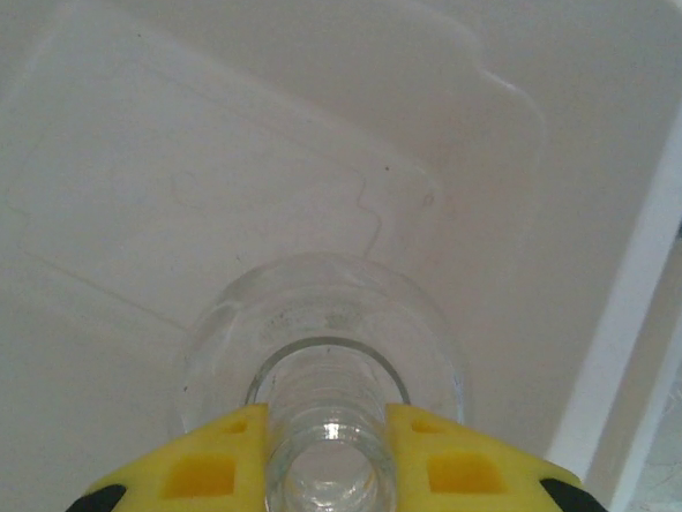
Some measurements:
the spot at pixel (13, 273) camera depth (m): 0.263
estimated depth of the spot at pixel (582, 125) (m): 0.178
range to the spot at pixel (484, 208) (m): 0.235
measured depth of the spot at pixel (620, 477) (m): 0.133
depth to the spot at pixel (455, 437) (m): 0.075
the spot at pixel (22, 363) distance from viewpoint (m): 0.259
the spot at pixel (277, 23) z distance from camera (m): 0.232
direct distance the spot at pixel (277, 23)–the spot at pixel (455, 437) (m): 0.223
